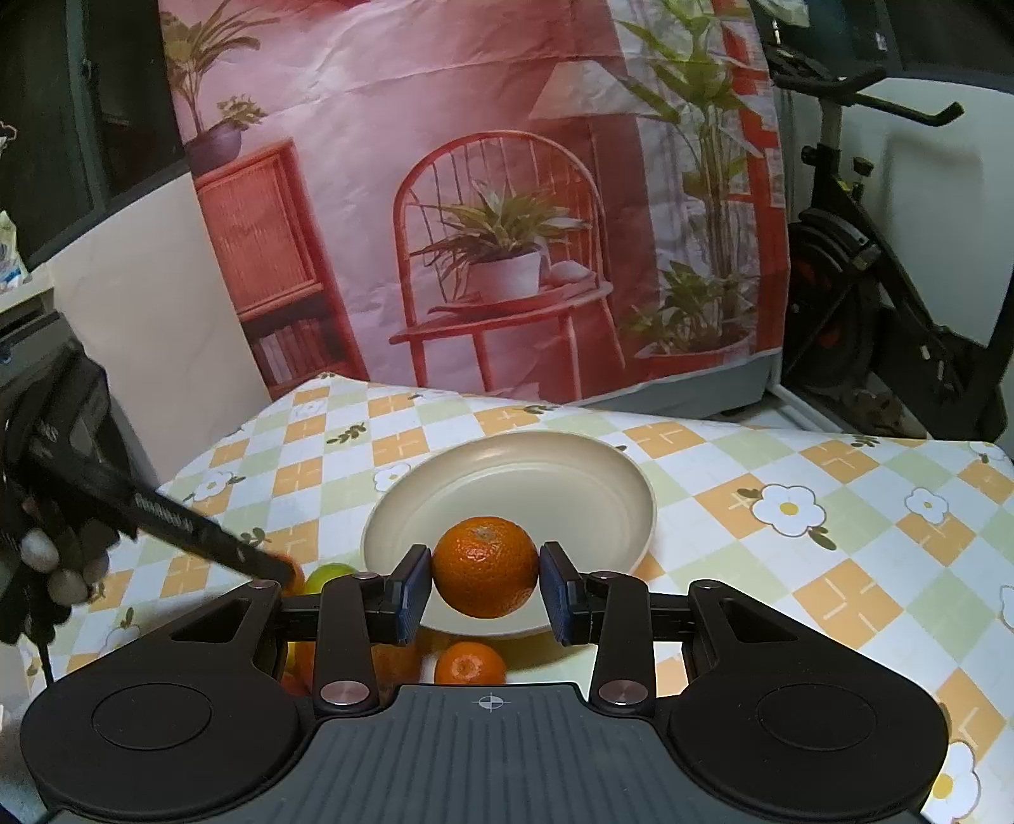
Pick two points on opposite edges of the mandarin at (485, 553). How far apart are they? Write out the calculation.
Real size ~ 3.0 cm
Edges: (485, 516), (485, 618)
Size in pixels = 618 - 516 = 102 px
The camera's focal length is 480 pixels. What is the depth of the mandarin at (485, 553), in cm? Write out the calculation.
Depth = focal length * real size / size in pixels = 480 * 3.0 / 102 = 14.1 cm
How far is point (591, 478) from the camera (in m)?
0.342
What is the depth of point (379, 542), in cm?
31.9
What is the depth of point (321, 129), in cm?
66.3
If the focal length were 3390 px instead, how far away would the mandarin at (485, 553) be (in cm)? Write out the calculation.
Depth = focal length * real size / size in pixels = 3390 * 3.0 / 102 = 99.7 cm
